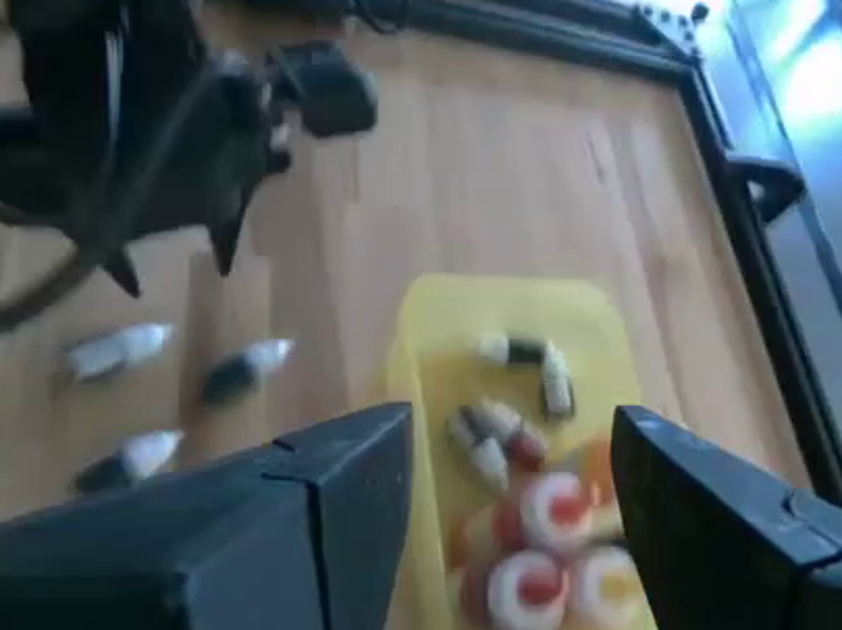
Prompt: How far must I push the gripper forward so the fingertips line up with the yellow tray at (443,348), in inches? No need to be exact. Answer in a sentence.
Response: Along the gripper's pointing direction, the yellow tray at (443,348) lies ahead of the fingertips by 11in.

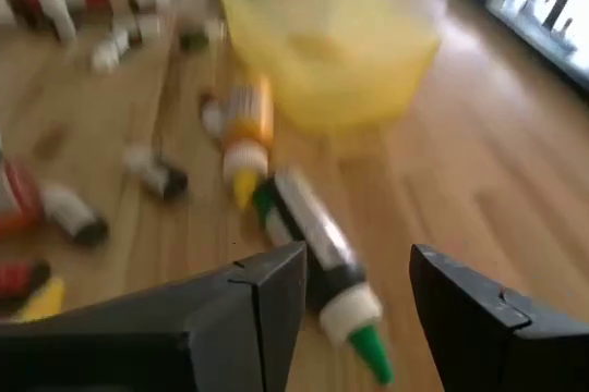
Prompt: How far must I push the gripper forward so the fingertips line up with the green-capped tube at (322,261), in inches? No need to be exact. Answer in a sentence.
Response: Along the gripper's pointing direction, the green-capped tube at (322,261) lies ahead of the fingertips by 2in.

